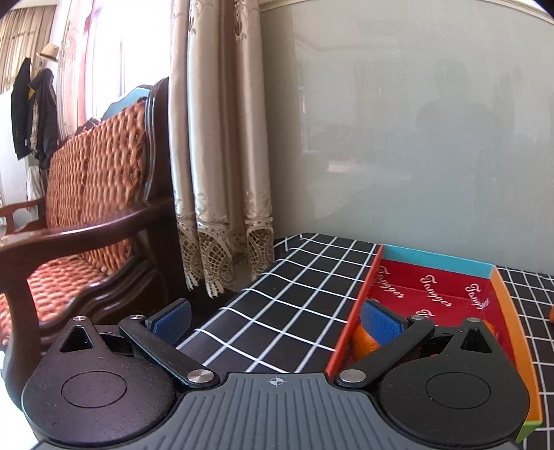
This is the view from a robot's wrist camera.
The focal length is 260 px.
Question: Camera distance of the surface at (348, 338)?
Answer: 18.4 cm

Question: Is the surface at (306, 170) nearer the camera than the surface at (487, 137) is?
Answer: No

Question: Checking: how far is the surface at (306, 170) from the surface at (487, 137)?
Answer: 37.9 cm

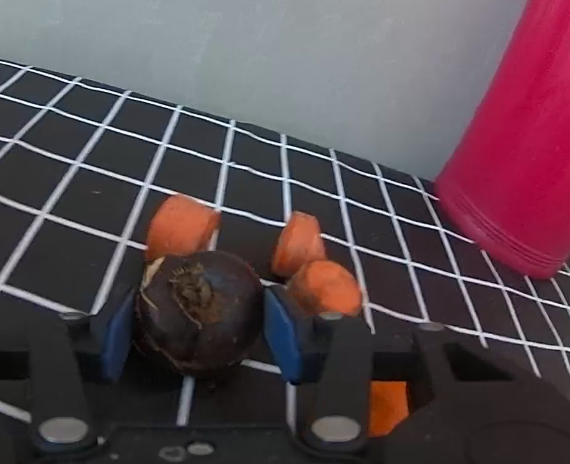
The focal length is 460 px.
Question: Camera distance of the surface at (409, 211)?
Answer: 31.5 cm

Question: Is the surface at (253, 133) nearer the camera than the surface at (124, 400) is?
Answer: No

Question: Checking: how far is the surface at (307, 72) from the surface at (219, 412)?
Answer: 27.2 cm

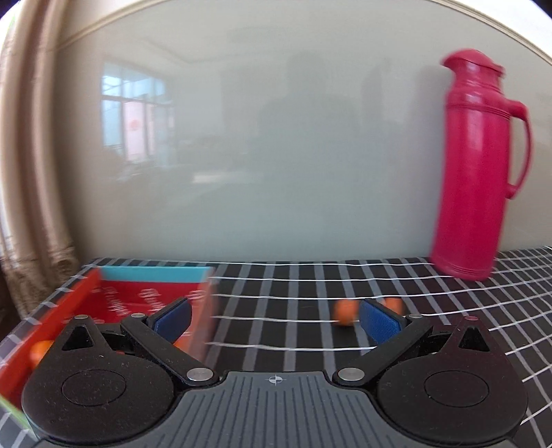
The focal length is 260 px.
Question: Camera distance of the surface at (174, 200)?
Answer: 44.9 cm

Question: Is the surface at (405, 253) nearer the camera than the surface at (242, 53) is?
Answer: No

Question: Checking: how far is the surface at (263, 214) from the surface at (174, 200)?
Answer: 16.9 cm

